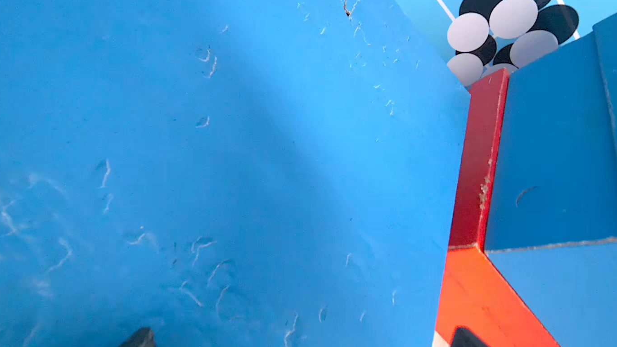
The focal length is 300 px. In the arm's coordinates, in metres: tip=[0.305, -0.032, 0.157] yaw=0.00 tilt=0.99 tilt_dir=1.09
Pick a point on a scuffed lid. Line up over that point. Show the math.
Scuffed lid: pixel (177, 129)
Where the gripper would land: (243, 334)
Error right in the picture ≈ -0.036 m
Error up in the picture ≈ 0.079 m
Picture right, in the arm's axes = (cos(yaw), sin(yaw)) = (cos(0.00), sin(0.00)) = (1.000, 0.000)
Picture up, in the arm's axes = (-sin(yaw), cos(yaw)) = (0.000, 1.000)
Move = error right × picture right + error up × picture up = -0.036 × (1.000, 0.000) + 0.079 × (0.000, 1.000) = (-0.036, 0.079) m
Goal = tip + move = (0.305, -0.032) + (-0.036, 0.079) = (0.269, 0.047) m
Distance to move = √((-0.036)² + 0.079²) = 0.087 m
Lined up before moving (within 0.02 m)? 0.087 ≥ 0.02, so no
